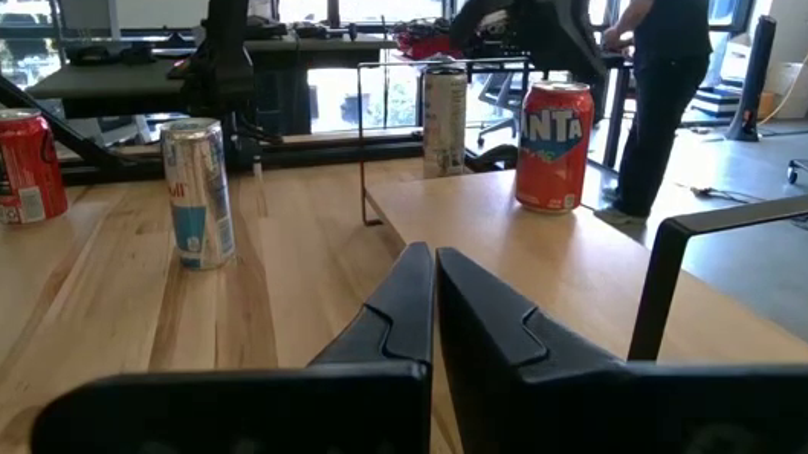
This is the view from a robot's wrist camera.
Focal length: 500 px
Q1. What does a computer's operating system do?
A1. It manages the computer's hardware and lets other programs run on it.

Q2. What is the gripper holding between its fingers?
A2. Nothing

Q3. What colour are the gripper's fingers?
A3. The gripper's fingers are black.

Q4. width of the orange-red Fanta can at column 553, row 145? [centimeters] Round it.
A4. 6 cm.

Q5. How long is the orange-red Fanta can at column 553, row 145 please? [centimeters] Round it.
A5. 12 cm.

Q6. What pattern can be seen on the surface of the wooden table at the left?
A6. It has a wood grain pattern with lighter and darker streaks.

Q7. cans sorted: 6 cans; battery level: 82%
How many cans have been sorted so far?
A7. 6 cans

